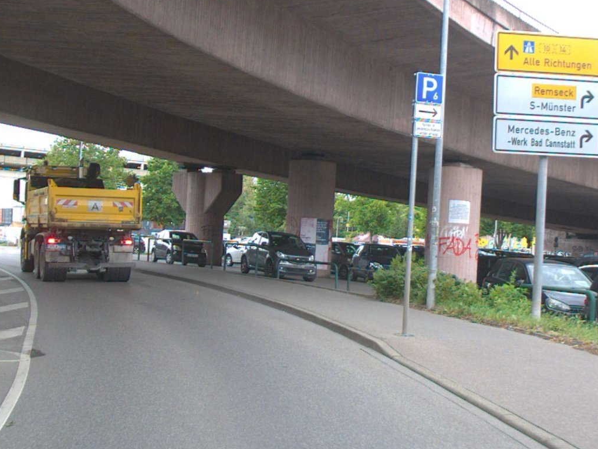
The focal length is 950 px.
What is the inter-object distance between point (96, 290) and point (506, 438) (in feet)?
59.0

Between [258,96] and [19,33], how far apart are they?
287 inches

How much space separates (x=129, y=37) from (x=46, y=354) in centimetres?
1209

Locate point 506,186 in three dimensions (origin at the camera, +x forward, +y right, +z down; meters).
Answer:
(45.80, 10.08, -1.77)

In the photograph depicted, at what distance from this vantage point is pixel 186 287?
2524cm

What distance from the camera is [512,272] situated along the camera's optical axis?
1761 cm

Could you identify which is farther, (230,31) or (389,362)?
(230,31)

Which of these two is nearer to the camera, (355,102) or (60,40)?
(60,40)

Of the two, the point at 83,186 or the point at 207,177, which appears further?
the point at 207,177

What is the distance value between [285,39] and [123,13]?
6.70 meters

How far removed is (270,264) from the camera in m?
32.2

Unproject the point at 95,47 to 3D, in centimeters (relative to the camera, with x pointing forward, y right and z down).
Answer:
(2425, -515, -427)

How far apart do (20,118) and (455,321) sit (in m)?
27.2

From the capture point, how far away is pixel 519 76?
16486 mm

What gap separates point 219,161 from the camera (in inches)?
1884

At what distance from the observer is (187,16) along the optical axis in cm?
2204

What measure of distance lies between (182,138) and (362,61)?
18.0 metres

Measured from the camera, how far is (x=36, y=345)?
1267 centimetres

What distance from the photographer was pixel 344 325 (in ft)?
48.8

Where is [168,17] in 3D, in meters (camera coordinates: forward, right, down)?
(21.38, -2.91, -4.41)

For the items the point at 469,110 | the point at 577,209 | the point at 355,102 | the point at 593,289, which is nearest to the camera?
the point at 593,289

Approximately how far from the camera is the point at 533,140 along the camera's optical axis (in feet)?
54.2

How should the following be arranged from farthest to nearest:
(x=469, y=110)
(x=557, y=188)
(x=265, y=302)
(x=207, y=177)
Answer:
(x=207, y=177)
(x=557, y=188)
(x=469, y=110)
(x=265, y=302)
